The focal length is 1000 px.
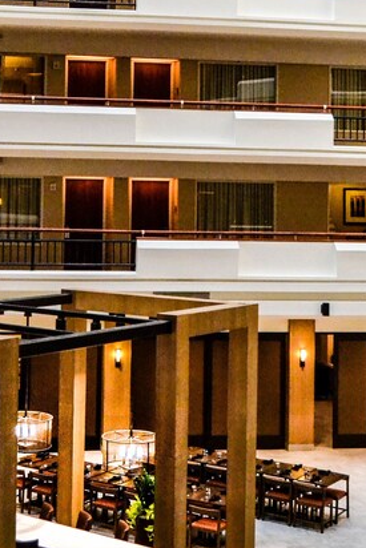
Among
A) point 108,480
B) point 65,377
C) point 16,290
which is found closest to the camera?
point 65,377

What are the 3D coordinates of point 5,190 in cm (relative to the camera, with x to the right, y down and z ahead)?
(-369, -172, 2066)

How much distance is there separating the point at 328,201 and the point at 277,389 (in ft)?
13.5

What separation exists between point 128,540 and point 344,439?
9.18m

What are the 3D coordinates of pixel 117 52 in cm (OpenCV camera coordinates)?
(-136, -464, 2064)

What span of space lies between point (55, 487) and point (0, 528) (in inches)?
292

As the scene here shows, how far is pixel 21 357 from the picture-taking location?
9.45 m

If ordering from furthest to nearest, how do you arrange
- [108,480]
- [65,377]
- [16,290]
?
[16,290] → [108,480] → [65,377]

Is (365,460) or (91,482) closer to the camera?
(91,482)

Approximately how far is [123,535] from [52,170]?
869cm

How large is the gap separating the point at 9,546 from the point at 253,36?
46.4 ft

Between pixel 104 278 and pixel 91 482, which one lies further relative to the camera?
pixel 104 278

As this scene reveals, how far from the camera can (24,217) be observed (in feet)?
68.4

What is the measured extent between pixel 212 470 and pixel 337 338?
5.73 metres

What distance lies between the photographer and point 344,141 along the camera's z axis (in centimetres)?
2201

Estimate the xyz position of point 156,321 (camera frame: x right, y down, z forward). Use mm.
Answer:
(-297, 502, 11140)

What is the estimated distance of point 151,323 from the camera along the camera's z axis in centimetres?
1102

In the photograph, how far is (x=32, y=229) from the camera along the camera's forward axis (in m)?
19.6

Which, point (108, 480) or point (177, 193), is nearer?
point (108, 480)

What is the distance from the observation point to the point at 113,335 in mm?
10065

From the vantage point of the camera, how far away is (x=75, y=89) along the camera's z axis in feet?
69.9

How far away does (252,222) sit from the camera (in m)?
21.7

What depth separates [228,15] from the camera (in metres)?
19.9
